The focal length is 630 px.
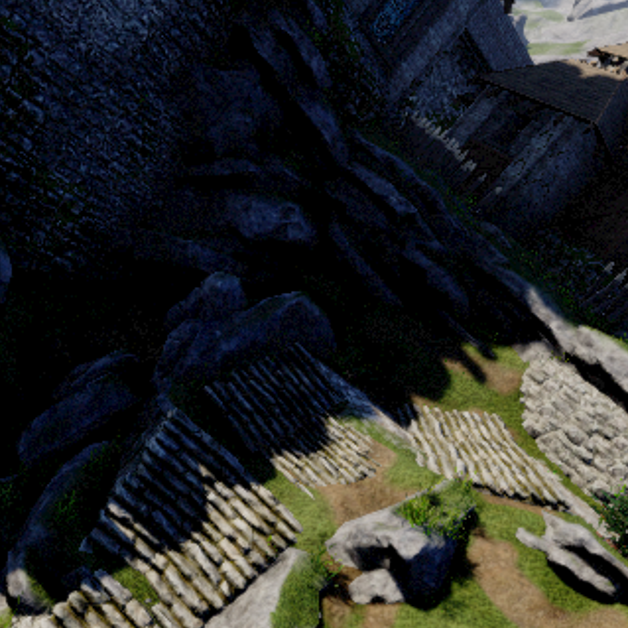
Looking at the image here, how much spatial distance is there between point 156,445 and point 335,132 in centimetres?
1385

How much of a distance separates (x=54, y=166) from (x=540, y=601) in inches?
714

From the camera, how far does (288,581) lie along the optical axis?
12049 mm

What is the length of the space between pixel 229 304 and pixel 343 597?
9186 mm

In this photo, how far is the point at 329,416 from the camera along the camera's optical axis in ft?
58.4

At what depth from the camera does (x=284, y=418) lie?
1688cm

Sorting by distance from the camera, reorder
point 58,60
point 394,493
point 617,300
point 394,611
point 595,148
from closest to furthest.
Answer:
point 394,611
point 394,493
point 58,60
point 617,300
point 595,148

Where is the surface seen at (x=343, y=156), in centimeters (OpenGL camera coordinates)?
(87, 552, -2315)

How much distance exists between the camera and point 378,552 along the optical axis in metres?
13.4

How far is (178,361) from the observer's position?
18.0 metres

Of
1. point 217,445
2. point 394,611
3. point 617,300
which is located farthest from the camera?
point 617,300

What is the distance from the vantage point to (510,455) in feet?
63.7

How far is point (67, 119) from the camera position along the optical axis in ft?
64.0

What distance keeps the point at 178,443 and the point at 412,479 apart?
237 inches

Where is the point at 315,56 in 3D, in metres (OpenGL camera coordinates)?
(-0.11, 8.51, -21.72)

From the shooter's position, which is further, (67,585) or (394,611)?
(394,611)

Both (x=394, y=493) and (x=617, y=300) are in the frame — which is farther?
(x=617, y=300)

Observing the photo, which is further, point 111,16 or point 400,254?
point 400,254

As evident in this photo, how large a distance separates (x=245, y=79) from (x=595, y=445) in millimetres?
16333

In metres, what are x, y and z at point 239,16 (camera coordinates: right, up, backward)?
(-2.60, 9.68, -21.09)

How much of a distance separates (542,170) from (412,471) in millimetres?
17847

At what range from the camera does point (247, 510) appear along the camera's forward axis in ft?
45.3

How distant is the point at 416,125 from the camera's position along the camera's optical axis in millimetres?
26993
